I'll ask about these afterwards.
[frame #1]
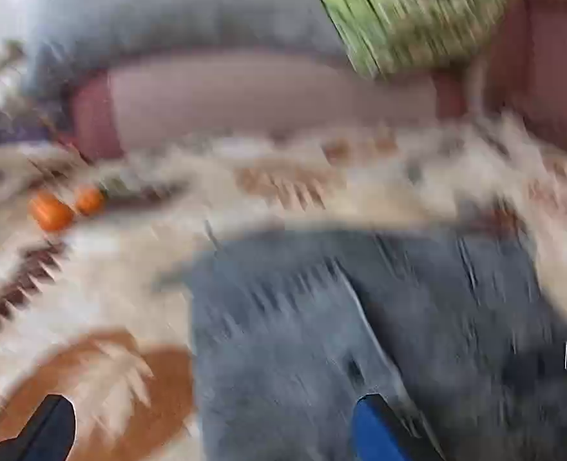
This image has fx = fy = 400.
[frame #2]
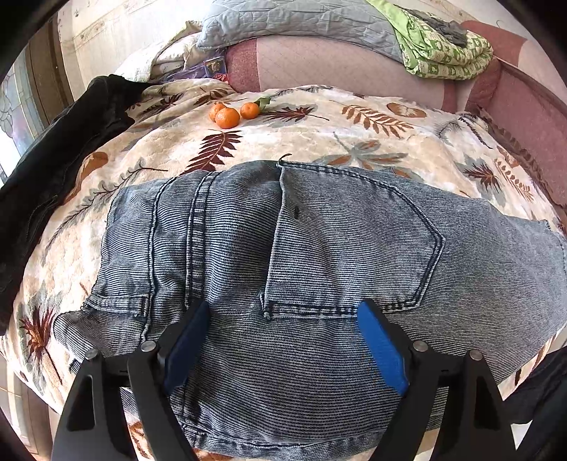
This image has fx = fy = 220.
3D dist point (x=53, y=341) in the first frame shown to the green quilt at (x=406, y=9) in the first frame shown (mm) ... 696
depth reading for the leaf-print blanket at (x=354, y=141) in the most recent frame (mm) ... 279
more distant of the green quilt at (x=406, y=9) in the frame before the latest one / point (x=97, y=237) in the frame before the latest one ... green quilt at (x=406, y=9) in the frame before the latest one
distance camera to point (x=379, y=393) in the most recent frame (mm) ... 81
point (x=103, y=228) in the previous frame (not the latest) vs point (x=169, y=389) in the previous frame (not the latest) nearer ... point (x=169, y=389) in the previous frame (not the latest)
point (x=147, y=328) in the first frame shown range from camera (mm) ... 241
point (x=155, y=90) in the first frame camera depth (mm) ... 653
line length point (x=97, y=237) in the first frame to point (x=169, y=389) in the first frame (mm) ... 226
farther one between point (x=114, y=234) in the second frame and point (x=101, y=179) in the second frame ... point (x=101, y=179) in the second frame
